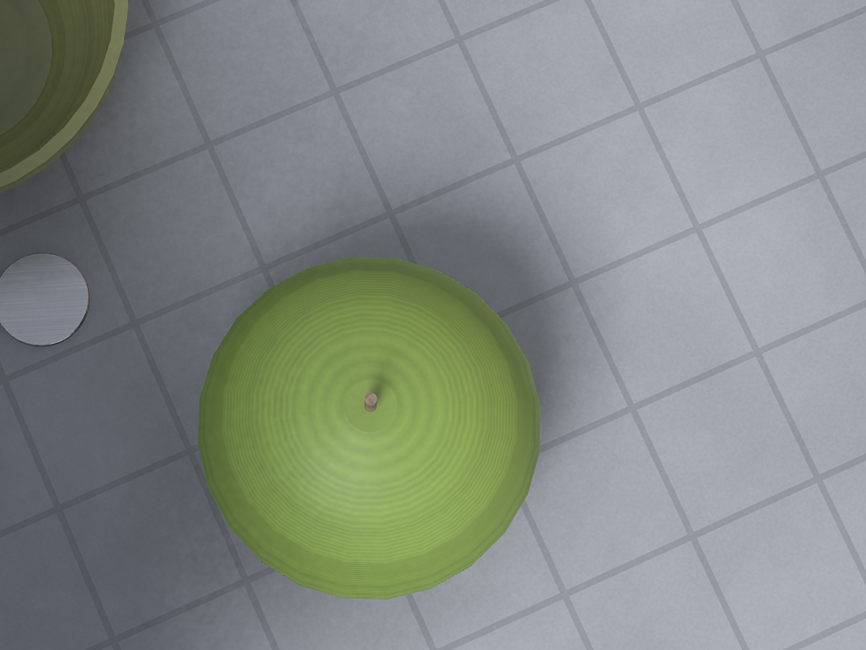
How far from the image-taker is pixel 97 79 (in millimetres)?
448

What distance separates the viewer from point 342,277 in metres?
0.42

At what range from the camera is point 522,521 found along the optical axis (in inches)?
18.58

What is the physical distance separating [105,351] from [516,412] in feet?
0.36

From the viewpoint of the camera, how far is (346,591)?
1.394 ft

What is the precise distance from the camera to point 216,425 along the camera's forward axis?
42.0cm

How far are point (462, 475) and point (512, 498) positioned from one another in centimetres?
1.8

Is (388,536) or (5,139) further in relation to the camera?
(5,139)

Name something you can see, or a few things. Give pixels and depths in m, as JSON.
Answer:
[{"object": "coin", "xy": [42, 300], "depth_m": 0.475}]

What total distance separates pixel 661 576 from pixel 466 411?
0.09 m

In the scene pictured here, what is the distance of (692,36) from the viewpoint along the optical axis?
49.5 cm

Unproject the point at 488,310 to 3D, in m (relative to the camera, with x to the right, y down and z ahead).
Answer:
(0.012, -0.003, 0.431)

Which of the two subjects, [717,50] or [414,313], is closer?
[414,313]

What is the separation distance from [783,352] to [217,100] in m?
0.15

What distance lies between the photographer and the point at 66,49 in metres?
0.48

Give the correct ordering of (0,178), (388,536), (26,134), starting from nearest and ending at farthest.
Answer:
1. (388,536)
2. (0,178)
3. (26,134)

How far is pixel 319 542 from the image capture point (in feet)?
1.35

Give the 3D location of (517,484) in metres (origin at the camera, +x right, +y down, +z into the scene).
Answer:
(0.018, 0.034, 0.423)
